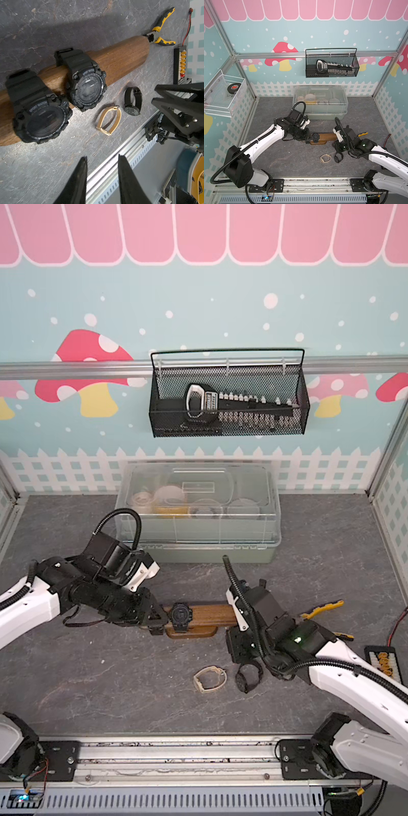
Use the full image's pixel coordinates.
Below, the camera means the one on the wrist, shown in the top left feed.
1. If the end effector wanted to touch the long brown wooden stand at (x=124, y=54), how should it shift along each of its own axes? A rough figure will do. Spell it out.
right by one inch; up by three inches; forward by five inches
